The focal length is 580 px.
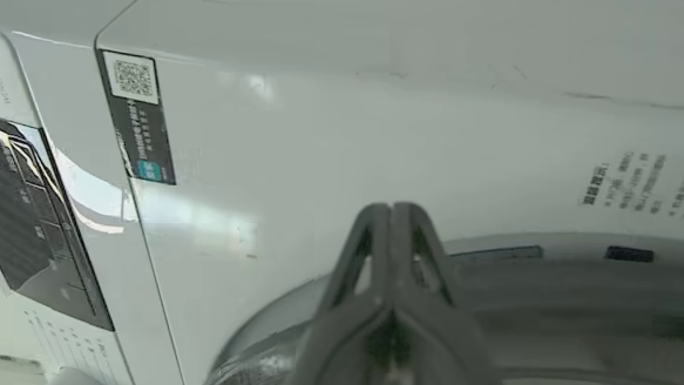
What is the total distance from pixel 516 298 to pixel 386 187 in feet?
0.245

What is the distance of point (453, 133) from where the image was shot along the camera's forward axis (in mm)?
240

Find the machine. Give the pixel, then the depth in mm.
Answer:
(461, 126), 238 mm

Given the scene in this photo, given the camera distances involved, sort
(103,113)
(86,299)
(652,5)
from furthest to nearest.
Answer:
(86,299)
(652,5)
(103,113)

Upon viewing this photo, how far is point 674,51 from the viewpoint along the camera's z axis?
10.54 inches

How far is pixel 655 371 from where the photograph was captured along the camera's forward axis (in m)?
0.238

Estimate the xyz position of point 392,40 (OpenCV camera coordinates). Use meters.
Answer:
(0.022, -0.068, 0.258)

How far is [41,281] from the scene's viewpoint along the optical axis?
0.377 m

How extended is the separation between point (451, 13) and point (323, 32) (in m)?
0.070

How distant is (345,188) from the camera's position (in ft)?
0.876

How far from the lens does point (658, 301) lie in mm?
223

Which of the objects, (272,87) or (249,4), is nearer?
(272,87)

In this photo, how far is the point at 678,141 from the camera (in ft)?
0.738

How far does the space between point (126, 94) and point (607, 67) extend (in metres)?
0.211

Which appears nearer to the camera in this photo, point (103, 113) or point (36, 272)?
point (103, 113)

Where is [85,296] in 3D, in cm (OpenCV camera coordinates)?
(-15.8, 6.4, 36.9)

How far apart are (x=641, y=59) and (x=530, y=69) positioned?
0.195 ft

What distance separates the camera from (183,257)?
1.044 ft
